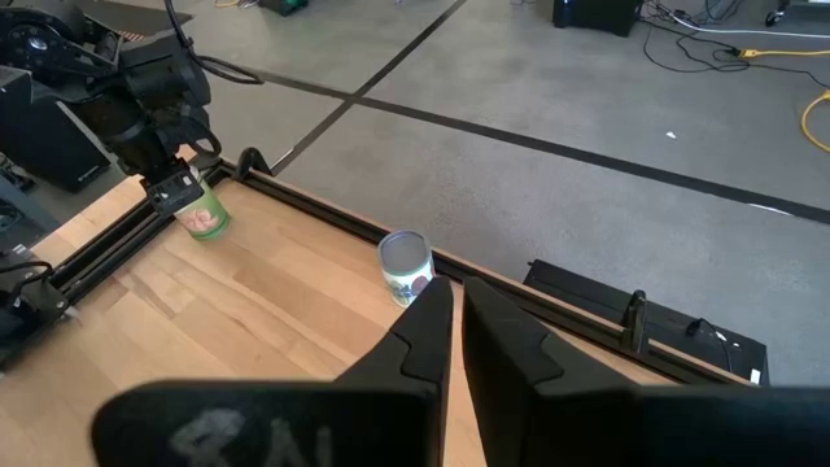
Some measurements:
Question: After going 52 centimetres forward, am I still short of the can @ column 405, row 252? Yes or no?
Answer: No

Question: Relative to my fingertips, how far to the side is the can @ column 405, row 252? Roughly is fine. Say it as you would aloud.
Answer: Left: two centimetres

